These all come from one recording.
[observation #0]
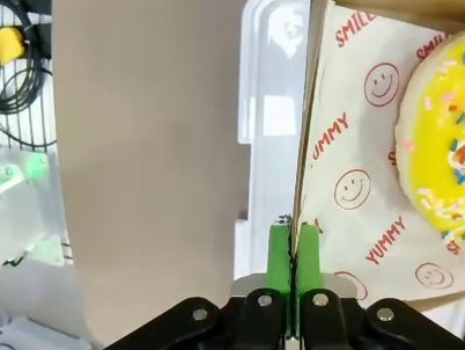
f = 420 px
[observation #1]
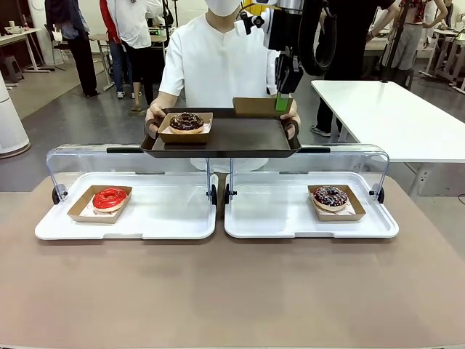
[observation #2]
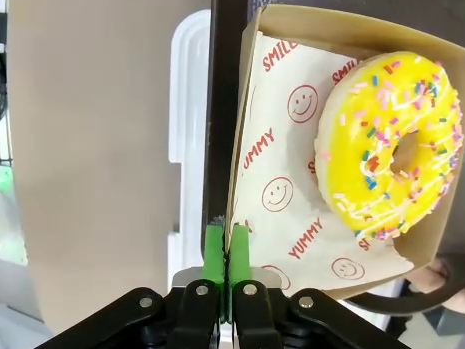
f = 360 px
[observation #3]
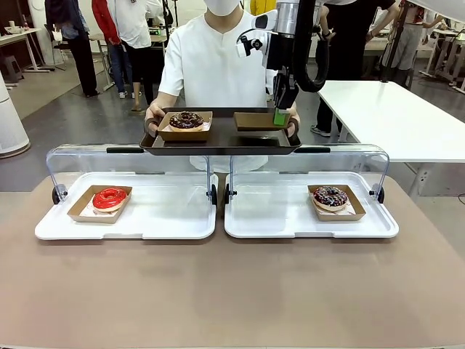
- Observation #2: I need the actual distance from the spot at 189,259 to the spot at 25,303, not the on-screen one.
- About 1797 mm apart.
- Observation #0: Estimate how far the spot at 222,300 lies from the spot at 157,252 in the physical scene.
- approx 115 mm
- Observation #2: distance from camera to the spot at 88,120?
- 449 mm or so.
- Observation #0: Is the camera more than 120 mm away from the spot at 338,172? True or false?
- true
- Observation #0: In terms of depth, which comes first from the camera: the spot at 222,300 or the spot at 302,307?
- The spot at 302,307 sits closer.
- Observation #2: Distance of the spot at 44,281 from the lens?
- Roughly 550 mm from the viewpoint.
